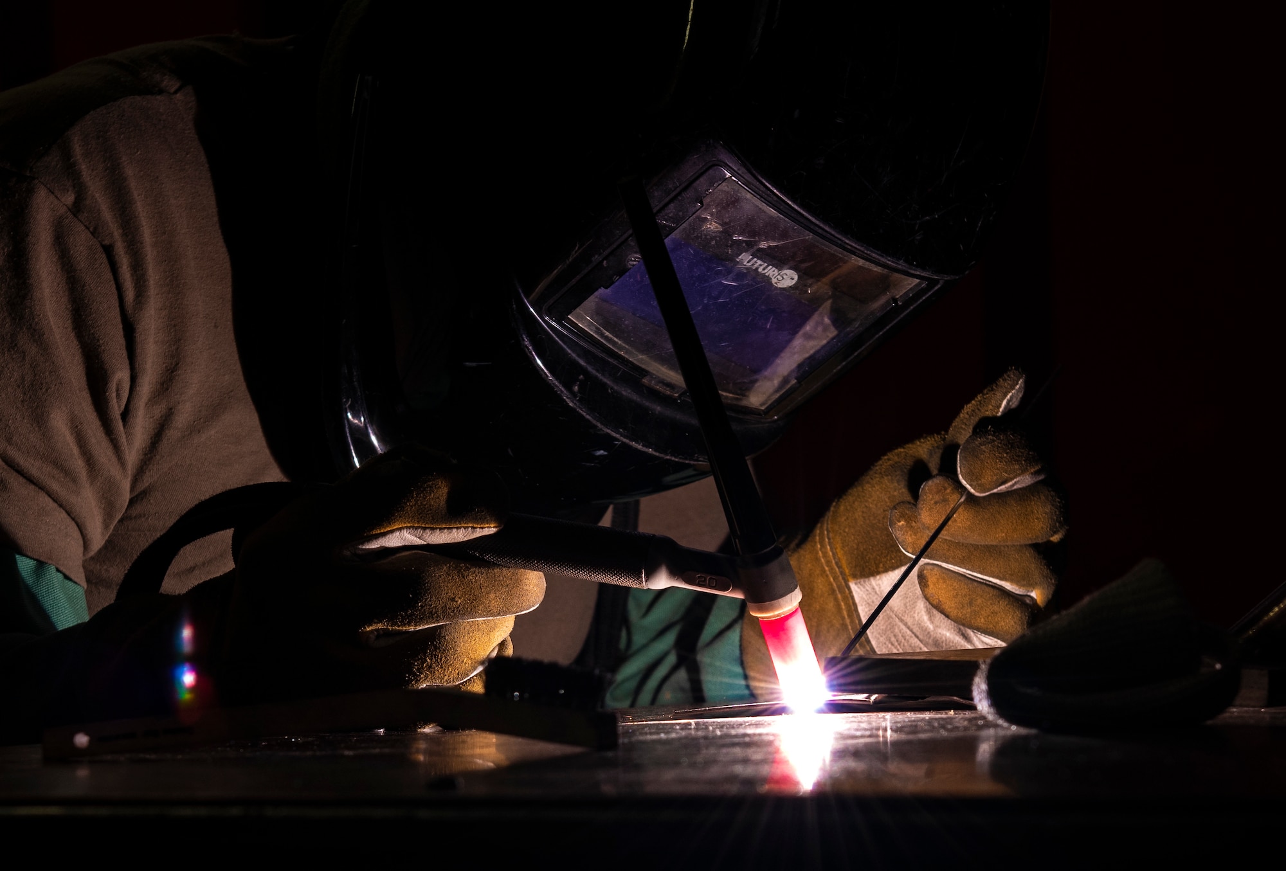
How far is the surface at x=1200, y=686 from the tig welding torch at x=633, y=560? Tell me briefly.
Roughly 19.4 cm in a straight line.
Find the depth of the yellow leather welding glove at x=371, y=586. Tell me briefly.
It's about 42.0 cm away.
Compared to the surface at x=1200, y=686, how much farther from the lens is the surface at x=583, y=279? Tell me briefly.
20.9 cm.
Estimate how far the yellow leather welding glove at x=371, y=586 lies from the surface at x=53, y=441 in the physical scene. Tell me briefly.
Close to 16.1 cm.
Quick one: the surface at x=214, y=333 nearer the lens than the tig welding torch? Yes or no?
No
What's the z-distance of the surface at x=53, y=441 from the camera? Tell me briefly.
Depth: 45.5 cm.
